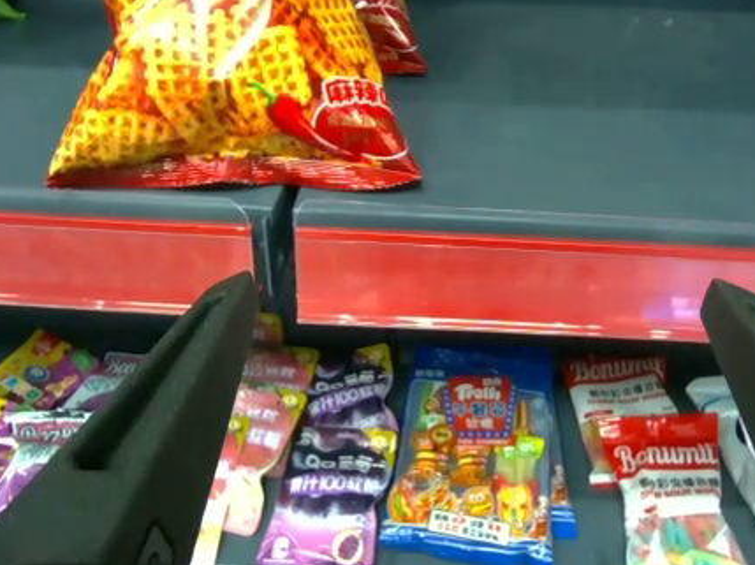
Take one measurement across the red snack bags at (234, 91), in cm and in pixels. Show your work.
True size ≈ 10.6 cm
Edges: (81, 90), (383, 93)
Size in the image = sqrt((383 - 81)^2 + (93 - 90)^2) = 302 px
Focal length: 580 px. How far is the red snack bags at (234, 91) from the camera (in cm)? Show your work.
Depth = focal length * true size / size in the image = 580 * 10.6 / 302 = 20.4 cm
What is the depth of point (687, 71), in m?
0.312
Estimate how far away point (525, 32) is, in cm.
34.6
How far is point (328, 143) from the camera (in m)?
0.211
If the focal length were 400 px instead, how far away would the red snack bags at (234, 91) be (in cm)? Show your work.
Depth = focal length * true size / size in the image = 400 * 10.6 / 302 = 14.0 cm
